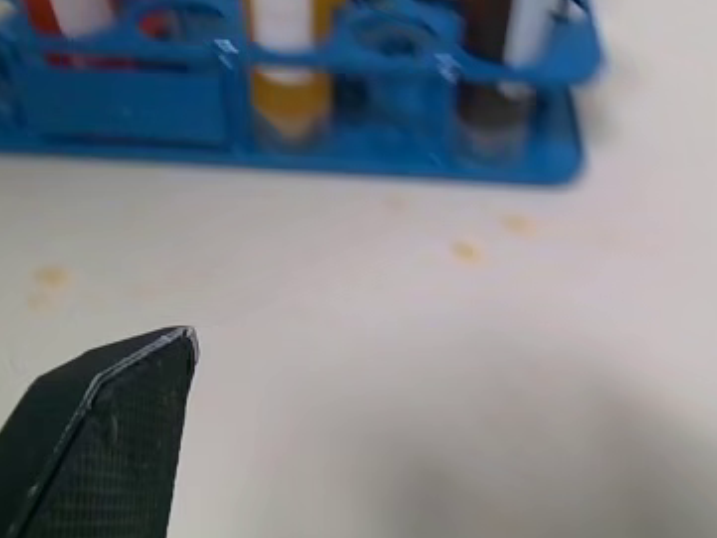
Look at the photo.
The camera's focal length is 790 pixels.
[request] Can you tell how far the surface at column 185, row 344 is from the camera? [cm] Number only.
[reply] 9.7
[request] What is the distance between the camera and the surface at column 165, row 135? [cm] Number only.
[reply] 26.5
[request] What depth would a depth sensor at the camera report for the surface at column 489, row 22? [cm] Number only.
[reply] 23.4
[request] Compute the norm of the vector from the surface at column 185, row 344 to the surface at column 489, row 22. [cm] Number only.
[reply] 17.1
